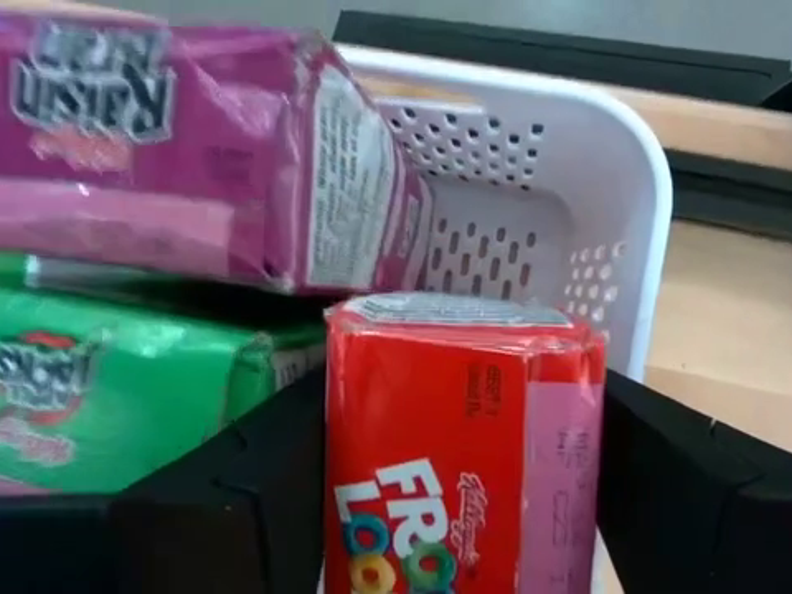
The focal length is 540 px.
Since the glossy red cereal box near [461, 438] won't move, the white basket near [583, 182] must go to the left in the image to meet it.
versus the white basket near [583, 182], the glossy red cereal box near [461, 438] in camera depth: closer
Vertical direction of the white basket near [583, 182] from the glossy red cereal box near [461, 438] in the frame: up
